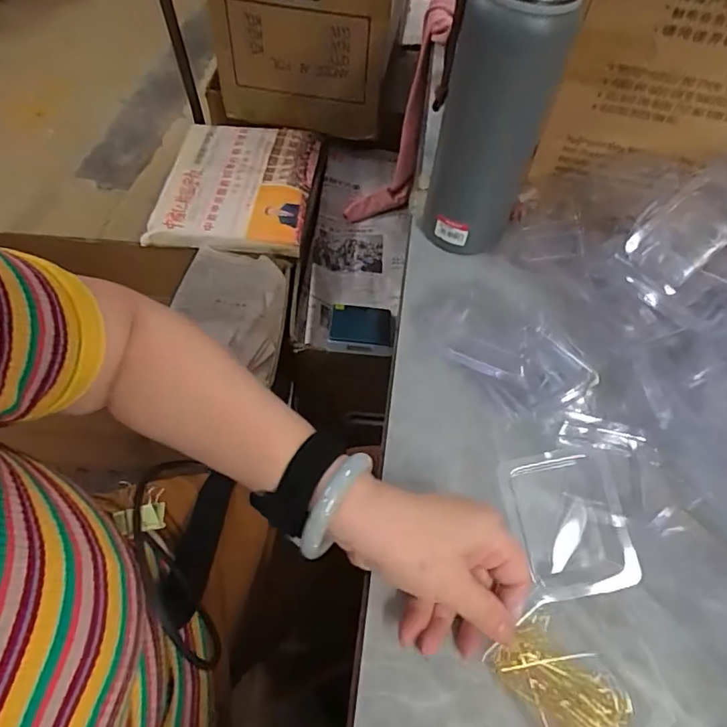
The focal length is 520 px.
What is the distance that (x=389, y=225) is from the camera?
1.072 metres

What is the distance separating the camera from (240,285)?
1.015 m

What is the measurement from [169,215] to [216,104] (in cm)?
44.7

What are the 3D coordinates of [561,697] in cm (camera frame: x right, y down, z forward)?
(11.4, 19.1, 29.8)

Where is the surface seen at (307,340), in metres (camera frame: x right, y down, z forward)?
(-0.092, -0.038, 0.862)

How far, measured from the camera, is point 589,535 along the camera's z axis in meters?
0.364

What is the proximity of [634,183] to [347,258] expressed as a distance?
1.955ft

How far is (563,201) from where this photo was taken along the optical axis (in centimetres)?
53.9

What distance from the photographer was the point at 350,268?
101.0cm

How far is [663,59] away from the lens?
419 millimetres

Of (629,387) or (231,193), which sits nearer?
(629,387)

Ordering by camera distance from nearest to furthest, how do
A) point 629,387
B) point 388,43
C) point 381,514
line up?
point 381,514 < point 629,387 < point 388,43

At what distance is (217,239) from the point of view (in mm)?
928

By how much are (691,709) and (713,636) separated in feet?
0.155

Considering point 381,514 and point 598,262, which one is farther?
point 598,262

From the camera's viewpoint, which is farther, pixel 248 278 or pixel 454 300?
pixel 248 278

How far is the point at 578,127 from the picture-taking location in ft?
1.577

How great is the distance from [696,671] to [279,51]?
1.091 metres

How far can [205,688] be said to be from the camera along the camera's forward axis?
379 millimetres

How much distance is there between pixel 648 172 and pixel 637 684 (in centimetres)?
42.9

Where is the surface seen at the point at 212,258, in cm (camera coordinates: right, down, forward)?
(-27.9, -19.5, 96.3)

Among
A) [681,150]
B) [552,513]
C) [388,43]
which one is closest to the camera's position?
[552,513]

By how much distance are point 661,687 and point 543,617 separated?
0.262 ft
